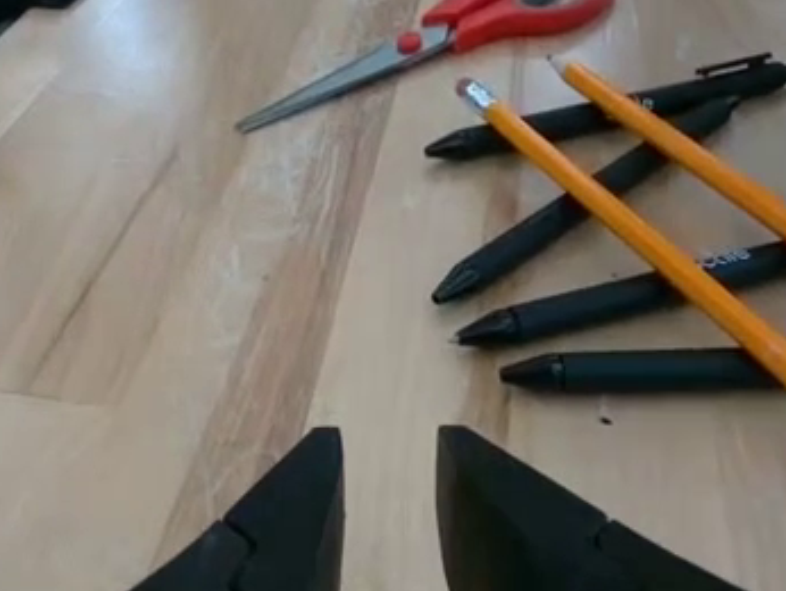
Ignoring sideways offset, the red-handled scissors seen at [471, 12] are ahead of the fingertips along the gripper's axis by twenty-three centimetres.
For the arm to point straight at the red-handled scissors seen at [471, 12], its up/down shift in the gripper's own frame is seven centimetres up.
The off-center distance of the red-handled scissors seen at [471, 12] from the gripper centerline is five centimetres right.
